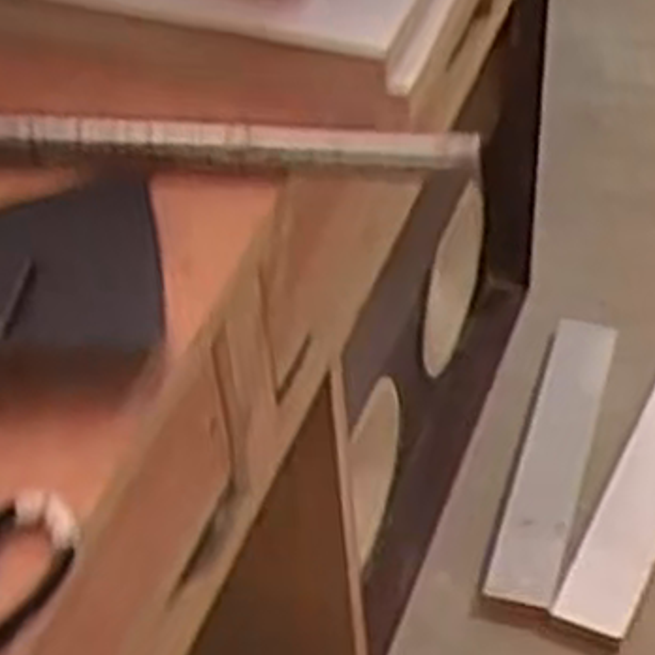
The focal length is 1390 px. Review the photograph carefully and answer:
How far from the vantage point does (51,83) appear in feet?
2.489

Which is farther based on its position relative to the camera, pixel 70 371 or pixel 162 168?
pixel 162 168

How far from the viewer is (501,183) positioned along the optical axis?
4.571 feet

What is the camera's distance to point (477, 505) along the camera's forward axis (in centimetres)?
129.9

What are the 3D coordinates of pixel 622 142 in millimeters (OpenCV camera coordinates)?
(352, -221, 1666)

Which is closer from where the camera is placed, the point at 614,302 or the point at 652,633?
the point at 652,633

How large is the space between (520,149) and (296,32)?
0.703 meters

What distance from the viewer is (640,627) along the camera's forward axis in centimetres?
122.4

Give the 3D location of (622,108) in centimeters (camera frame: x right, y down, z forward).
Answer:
(36.1, -26.8, 171.3)

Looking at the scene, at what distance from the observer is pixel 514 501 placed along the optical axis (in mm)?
1305

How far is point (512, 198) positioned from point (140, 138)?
784mm

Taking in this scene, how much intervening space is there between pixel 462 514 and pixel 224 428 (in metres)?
0.642

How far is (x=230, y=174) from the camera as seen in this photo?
2.259 ft

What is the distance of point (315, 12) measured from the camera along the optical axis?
69.6cm

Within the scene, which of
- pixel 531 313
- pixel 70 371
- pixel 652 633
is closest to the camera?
pixel 70 371

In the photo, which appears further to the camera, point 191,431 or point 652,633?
point 652,633

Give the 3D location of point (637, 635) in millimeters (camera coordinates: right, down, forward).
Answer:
(278, 277, 1221)

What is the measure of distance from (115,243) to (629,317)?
92.6cm

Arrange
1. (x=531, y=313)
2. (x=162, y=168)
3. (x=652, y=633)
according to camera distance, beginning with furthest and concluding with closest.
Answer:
(x=531, y=313), (x=652, y=633), (x=162, y=168)

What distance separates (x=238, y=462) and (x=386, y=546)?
556mm

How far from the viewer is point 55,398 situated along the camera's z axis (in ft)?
1.968

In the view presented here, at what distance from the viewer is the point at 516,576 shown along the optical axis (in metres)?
1.254

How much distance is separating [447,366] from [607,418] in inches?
6.73
